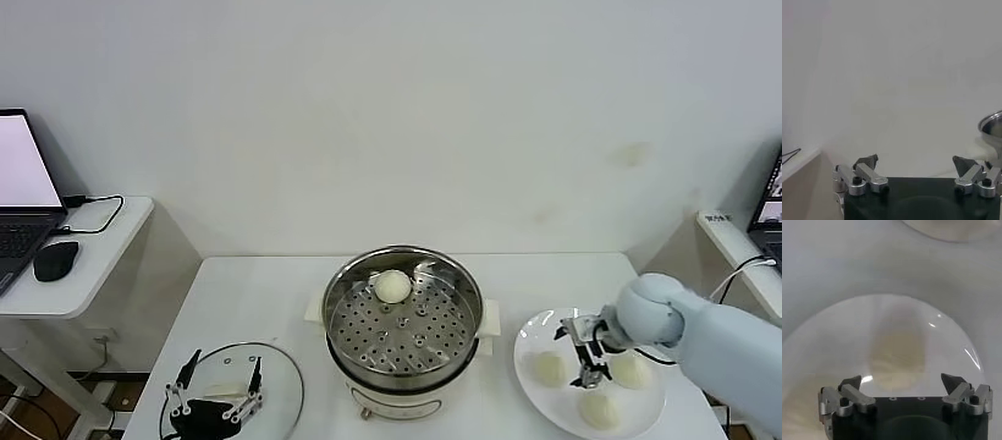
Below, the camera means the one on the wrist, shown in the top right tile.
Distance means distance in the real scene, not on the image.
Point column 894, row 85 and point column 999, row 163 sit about 414 mm from each other.
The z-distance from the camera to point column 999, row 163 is 313 mm.
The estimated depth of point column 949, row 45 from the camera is 614 mm.
